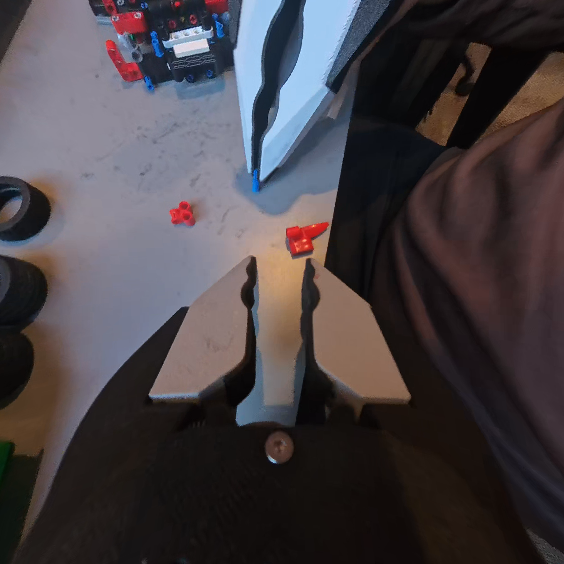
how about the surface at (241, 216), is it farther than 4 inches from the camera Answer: Yes
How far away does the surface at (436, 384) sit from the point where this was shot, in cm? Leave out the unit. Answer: 6.6
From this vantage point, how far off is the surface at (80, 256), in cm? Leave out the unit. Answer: 16.3
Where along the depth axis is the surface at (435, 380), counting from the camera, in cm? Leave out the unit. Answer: 6.7
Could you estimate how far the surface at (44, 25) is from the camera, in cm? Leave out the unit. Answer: 20.7
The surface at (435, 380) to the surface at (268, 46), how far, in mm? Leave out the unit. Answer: 170
